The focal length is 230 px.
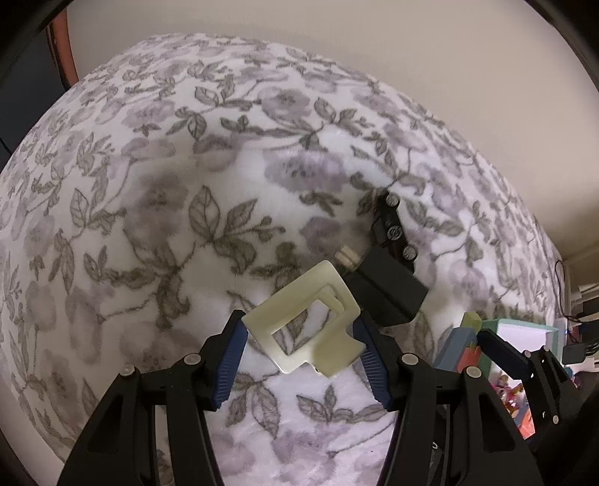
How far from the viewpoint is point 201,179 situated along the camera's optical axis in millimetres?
171

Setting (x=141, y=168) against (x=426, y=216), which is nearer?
(x=141, y=168)

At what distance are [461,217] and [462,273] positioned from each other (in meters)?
0.069

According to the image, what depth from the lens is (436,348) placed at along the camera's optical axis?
0.549 feet

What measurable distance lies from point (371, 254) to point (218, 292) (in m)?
0.104

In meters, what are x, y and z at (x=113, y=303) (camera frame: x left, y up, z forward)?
(0.139, -0.035, 0.129)

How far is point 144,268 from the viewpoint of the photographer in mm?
142

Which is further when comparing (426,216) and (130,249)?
(426,216)

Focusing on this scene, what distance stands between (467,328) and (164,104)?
37.2 cm

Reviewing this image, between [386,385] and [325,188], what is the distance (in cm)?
16.3

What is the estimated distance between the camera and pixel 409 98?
290mm

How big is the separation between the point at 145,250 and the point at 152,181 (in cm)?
6.3

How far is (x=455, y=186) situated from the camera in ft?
0.774

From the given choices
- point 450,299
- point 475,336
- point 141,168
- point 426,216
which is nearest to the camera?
point 475,336

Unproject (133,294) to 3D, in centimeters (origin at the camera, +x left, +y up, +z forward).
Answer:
(12.1, -2.8, 13.5)

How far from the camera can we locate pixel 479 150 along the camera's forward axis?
29.5 centimetres

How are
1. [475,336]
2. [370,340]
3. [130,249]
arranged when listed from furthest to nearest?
1. [130,249]
2. [475,336]
3. [370,340]

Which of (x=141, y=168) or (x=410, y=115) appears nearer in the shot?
(x=141, y=168)

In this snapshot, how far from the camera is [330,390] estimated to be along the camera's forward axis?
143 millimetres

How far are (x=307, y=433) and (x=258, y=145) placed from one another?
243mm

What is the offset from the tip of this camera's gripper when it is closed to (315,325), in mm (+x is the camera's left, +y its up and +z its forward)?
(-12, -13, 26)

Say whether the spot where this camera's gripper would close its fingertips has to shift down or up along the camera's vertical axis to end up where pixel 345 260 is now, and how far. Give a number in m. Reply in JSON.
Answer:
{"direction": "up", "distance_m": 0.033}

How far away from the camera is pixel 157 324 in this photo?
0.438 ft

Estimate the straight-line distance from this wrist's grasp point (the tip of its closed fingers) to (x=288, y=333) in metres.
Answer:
0.027

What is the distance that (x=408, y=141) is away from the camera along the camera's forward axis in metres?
0.242

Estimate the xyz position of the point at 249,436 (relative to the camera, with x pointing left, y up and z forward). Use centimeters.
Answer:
(3.4, -12.5, 12.2)

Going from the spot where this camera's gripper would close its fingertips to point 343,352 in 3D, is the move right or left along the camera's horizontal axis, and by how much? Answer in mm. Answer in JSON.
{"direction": "right", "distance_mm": 21}
